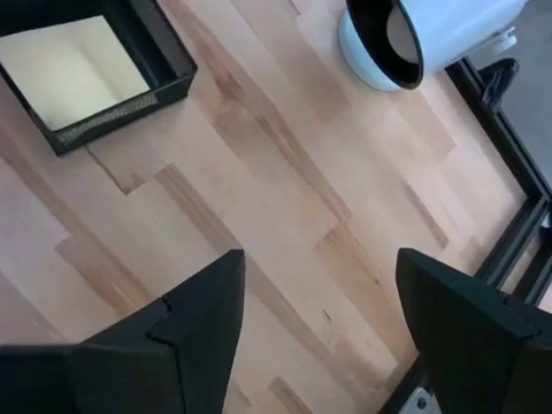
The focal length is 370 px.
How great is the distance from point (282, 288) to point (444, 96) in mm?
285

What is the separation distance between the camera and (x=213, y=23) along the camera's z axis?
0.321 metres

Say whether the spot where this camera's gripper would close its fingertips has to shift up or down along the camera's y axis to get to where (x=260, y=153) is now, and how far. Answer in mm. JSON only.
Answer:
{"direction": "up", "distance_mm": 64}

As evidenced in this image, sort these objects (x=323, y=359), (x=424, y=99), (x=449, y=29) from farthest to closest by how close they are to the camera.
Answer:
(x=424, y=99)
(x=323, y=359)
(x=449, y=29)

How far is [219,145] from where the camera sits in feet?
1.009

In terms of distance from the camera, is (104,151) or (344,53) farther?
(344,53)

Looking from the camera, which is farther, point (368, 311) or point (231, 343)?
point (368, 311)

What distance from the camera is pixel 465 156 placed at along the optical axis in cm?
41.0

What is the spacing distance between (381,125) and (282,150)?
11.5 centimetres

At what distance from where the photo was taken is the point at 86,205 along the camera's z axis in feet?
0.875

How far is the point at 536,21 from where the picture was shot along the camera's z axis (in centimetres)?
199.0

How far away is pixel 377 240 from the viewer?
13.85 inches

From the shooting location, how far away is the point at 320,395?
31.0 cm

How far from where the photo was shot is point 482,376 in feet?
0.219

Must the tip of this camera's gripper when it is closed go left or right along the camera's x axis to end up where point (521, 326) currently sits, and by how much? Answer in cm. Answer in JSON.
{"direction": "right", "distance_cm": 2.6}

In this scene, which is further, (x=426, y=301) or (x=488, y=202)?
(x=488, y=202)

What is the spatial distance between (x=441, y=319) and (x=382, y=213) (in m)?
0.286

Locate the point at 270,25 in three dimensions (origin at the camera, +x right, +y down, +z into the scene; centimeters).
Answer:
(-0.4, -16.6, 34.2)

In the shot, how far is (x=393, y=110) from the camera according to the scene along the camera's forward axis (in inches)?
15.00

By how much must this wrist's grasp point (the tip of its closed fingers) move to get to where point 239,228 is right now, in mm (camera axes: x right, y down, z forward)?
(-44, -1, 195)

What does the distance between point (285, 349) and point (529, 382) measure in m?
0.267

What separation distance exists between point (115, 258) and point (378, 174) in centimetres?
24.4

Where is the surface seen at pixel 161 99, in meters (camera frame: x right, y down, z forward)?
(-0.083, -0.079, 0.277)

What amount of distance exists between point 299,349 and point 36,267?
202 mm

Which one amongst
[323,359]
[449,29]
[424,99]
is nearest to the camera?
[449,29]

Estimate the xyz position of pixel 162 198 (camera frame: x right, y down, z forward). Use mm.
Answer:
(-85, -6, 286)

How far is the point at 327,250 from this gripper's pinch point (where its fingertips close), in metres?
0.225
